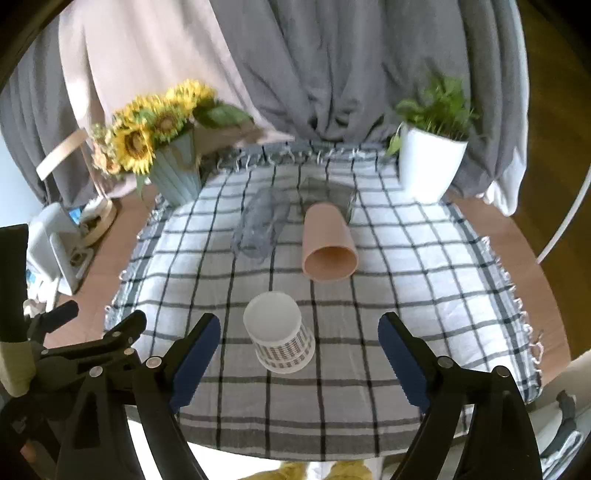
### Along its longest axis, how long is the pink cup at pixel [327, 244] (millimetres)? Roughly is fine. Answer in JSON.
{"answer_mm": 116}

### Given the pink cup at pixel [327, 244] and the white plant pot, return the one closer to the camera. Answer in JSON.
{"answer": "pink cup"}

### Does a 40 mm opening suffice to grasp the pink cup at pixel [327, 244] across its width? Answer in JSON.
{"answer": false}

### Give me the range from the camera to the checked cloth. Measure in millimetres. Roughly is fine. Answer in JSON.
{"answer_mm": 291}

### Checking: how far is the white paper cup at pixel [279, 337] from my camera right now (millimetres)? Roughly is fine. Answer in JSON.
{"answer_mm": 184}

